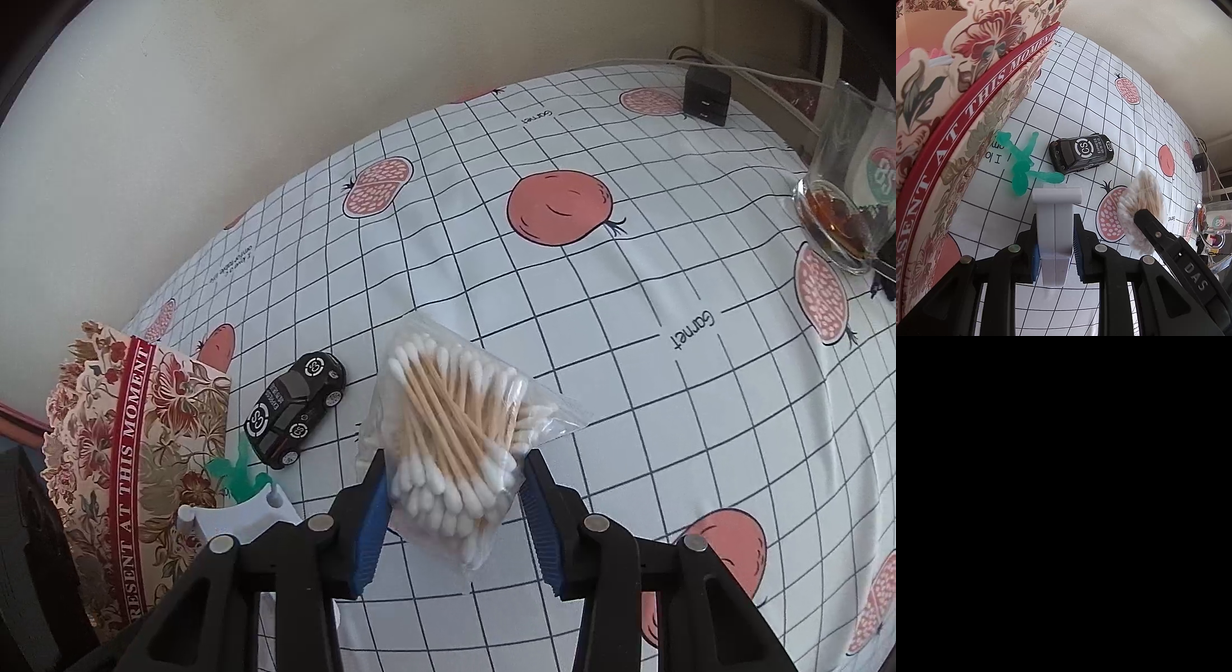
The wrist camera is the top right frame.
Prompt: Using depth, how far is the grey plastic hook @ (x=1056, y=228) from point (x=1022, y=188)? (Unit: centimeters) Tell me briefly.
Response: Just about 5.8cm.

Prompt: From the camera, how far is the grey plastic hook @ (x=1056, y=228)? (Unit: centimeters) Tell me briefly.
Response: Estimated at 8.0cm.

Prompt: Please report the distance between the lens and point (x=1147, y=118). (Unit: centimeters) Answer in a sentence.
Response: Its depth is about 25.2cm.

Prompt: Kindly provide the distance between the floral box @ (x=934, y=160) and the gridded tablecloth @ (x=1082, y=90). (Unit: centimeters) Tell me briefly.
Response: Best guess: 19.5cm.

